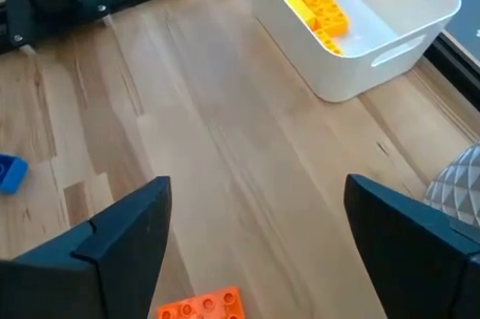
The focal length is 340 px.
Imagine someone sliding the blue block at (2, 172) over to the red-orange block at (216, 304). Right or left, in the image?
right
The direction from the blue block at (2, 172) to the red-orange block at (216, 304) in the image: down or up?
down
